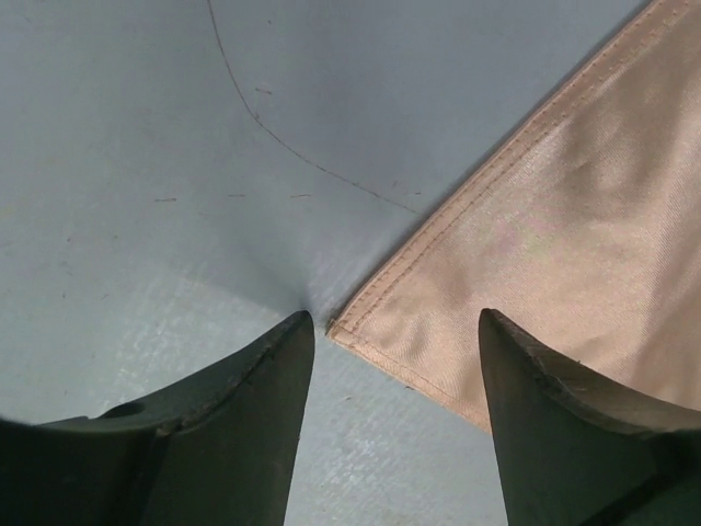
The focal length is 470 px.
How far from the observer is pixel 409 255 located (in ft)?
0.475

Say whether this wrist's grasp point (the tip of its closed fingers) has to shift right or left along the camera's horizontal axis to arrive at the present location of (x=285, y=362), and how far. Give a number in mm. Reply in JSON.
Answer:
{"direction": "left", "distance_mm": 30}

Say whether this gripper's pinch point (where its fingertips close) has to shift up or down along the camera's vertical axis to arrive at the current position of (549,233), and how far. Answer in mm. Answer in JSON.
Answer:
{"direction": "up", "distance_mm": 28}

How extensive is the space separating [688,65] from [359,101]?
0.091 m

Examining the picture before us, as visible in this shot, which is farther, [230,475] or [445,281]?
[445,281]

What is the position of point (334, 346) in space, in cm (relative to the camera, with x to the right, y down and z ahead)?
(-0.5, 2.9, 16.2)

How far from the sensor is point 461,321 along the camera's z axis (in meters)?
0.161

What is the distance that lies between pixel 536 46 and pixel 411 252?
6.6 cm

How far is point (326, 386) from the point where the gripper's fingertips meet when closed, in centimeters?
4.0

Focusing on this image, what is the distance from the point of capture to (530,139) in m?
0.128

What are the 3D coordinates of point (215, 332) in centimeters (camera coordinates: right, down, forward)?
(-4.3, 2.2, 15.4)

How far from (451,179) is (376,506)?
160 mm

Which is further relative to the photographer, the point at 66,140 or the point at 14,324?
the point at 14,324

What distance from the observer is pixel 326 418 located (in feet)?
0.592

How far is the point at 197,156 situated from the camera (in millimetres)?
124

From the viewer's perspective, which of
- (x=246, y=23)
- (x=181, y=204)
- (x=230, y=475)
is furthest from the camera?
(x=181, y=204)

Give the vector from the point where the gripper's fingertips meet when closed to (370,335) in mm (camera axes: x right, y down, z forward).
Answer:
(-5, 6, 12)

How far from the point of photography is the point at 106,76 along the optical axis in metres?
0.113

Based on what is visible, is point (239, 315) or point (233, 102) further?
point (239, 315)

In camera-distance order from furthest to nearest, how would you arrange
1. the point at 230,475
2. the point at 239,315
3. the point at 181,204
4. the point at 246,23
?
the point at 239,315, the point at 181,204, the point at 246,23, the point at 230,475

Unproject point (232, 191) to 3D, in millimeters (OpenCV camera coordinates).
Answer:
(-31, -19, 130)

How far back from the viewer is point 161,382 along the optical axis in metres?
0.163

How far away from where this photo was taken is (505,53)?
11.6cm

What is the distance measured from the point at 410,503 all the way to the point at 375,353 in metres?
0.098

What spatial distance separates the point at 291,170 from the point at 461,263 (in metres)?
0.060

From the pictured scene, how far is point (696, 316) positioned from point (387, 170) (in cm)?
14.0

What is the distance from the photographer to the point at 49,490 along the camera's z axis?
0.049 meters
